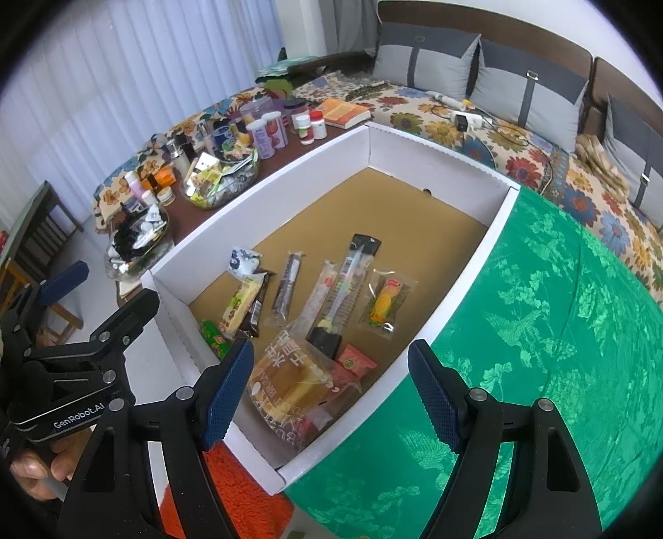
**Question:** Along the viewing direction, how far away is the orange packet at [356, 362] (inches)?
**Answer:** 10.6 inches

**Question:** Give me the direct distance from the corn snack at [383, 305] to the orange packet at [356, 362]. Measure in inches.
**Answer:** 3.1 inches

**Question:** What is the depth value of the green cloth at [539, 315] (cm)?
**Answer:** 27.9 centimeters

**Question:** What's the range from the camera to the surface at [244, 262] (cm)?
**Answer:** 35.5 centimeters

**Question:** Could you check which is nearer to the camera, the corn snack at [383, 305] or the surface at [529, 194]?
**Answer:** the corn snack at [383, 305]

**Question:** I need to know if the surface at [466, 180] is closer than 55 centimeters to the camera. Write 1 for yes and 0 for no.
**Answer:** 1

